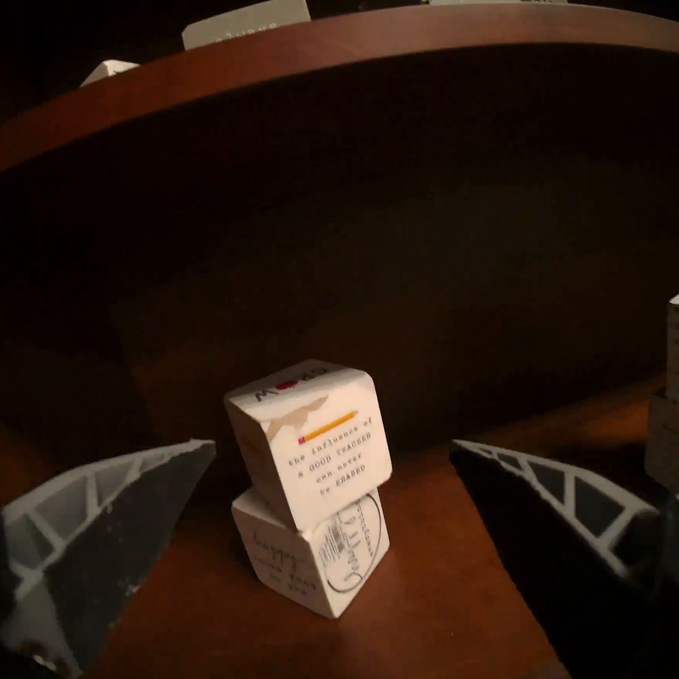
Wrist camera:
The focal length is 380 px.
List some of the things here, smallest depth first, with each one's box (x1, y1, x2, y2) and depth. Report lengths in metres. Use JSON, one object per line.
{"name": "white cube block", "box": [80, 60, 139, 87], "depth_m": 0.194}
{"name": "white cube block", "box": [224, 360, 392, 531], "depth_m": 0.212}
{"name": "white cube block", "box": [232, 488, 389, 618], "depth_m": 0.223}

